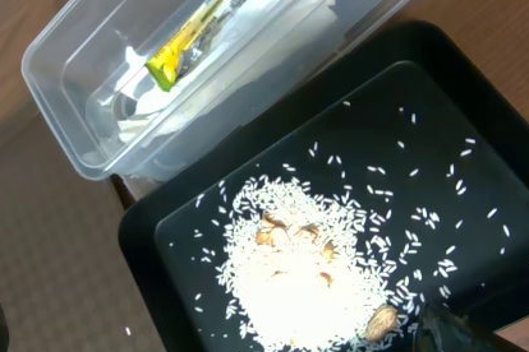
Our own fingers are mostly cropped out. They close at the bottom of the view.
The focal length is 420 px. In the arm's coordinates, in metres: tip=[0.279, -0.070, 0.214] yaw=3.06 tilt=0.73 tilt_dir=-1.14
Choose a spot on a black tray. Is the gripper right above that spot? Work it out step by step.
Black tray: pixel (406, 72)
Spot straight below the gripper: (333, 291)
Gap right in the image ≈ 0.059 m
Gap up in the image ≈ 0.157 m
Image right, in the arm's axes = (cos(yaw), sin(yaw)) = (cos(3.06), sin(3.06)) = (-0.997, 0.082)
Image up, in the arm's axes = (-sin(yaw), cos(yaw)) = (-0.082, -0.997)
Move = gap right × image right + gap up × image up = 0.059 × (-0.997, 0.082) + 0.157 × (-0.082, -0.997) = (-0.072, -0.152) m
Goal = tip + move = (0.279, -0.070) + (-0.072, -0.152) = (0.207, -0.222) m
Distance to move = √((-0.072)² + (-0.152)²) = 0.168 m
Lined up (within 0.02 m)? 0.168 ≥ 0.02, so no
